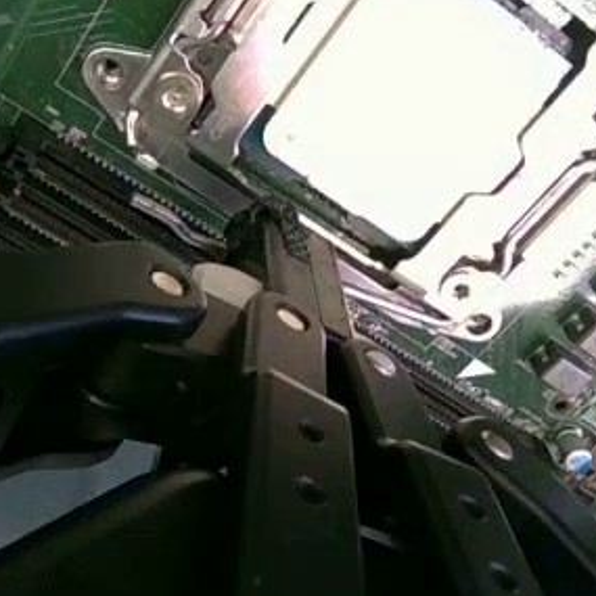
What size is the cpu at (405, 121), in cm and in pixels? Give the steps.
Real size ≈ 4.4 cm
Endpoints: (340, 206), (494, 5)
Size in pixels = √((494 - 340)² + (206 - 5)²) = 253 px
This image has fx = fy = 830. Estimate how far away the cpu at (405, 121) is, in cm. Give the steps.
Distance from the camera = focal length · real size / size in pixels = 830 · 4.4 / 253 = 14.4 cm
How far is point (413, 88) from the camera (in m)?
0.149
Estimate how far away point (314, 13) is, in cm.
14.3
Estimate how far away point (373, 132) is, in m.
0.153
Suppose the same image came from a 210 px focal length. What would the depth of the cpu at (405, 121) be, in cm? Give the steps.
Distance from the camera = focal length · real size / size in pixels = 210 · 4.4 / 253 = 3.7 cm
